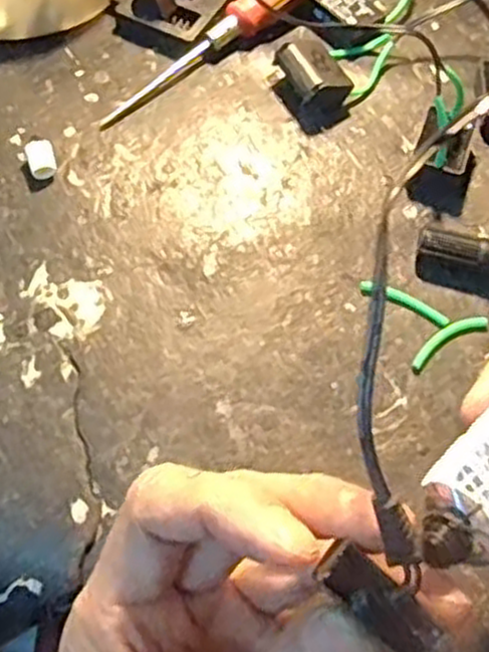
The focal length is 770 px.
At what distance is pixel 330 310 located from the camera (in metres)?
0.333

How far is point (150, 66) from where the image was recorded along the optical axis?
38.2 centimetres

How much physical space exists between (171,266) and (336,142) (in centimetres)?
10.4

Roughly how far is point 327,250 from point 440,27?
16.0 cm

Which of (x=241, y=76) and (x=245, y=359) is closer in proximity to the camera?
(x=245, y=359)

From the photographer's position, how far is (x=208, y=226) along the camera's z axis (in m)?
0.343

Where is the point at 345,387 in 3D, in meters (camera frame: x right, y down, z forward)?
(0.041, 0.023, 0.321)

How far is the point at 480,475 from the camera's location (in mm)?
209

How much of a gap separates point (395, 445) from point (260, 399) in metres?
0.054

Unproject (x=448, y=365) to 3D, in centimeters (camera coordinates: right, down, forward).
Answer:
(8.3, 1.4, 32.6)

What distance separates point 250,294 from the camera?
332 millimetres

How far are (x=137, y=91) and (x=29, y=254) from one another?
0.102 metres

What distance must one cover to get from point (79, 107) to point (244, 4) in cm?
10.2

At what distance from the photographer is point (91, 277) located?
1.088ft

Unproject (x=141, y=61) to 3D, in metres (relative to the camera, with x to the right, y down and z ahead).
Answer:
(-0.054, -0.137, 0.383)

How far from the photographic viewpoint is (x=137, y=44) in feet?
1.278

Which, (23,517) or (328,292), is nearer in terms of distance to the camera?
(23,517)

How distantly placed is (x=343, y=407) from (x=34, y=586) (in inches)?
5.07

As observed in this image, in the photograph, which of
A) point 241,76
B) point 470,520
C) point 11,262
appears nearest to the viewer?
point 470,520

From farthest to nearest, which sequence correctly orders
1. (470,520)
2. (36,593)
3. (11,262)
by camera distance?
(11,262) > (36,593) > (470,520)

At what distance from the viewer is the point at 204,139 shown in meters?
0.363

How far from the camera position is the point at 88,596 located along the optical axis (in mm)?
233
